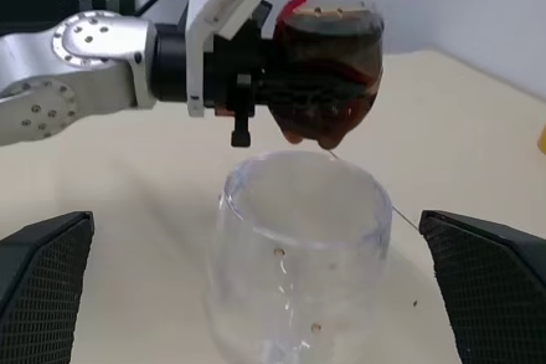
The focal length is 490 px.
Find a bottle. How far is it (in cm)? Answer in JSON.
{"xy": [330, 27], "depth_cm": 28.5}
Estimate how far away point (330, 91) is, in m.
0.306
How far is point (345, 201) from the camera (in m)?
0.186
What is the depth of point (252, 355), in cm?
17.8
